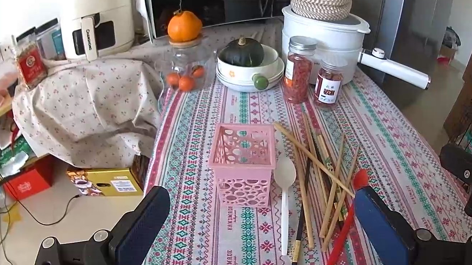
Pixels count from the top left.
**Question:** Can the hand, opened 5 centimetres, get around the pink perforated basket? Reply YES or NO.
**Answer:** NO

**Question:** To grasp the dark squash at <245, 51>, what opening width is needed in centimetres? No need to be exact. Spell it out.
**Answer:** ten centimetres

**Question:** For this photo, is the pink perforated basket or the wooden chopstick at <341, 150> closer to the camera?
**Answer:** the pink perforated basket

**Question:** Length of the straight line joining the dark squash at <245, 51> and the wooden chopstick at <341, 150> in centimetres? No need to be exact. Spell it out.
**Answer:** thirty-one centimetres

